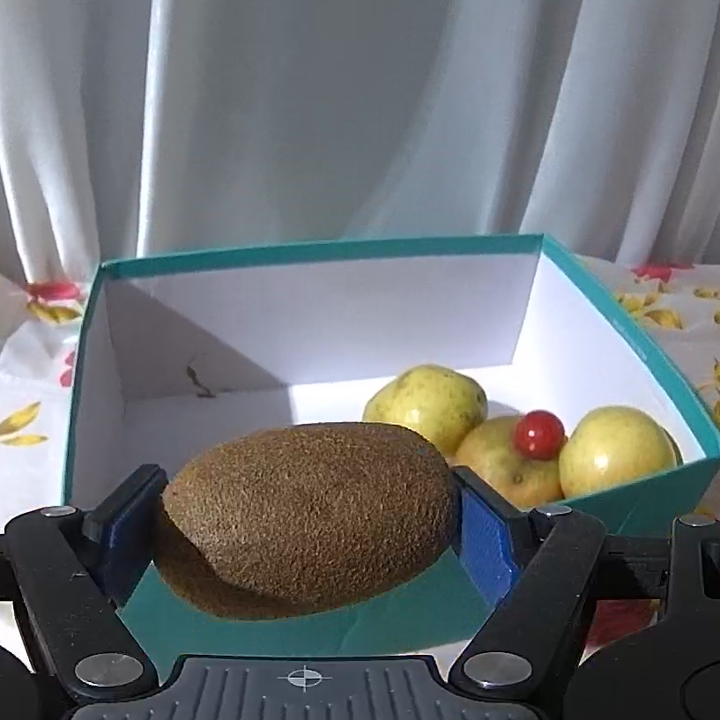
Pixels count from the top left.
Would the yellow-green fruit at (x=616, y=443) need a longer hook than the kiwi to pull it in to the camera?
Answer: yes
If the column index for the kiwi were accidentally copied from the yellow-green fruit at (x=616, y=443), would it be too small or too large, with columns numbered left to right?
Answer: too large
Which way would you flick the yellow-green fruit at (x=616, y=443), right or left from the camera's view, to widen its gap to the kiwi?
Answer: right
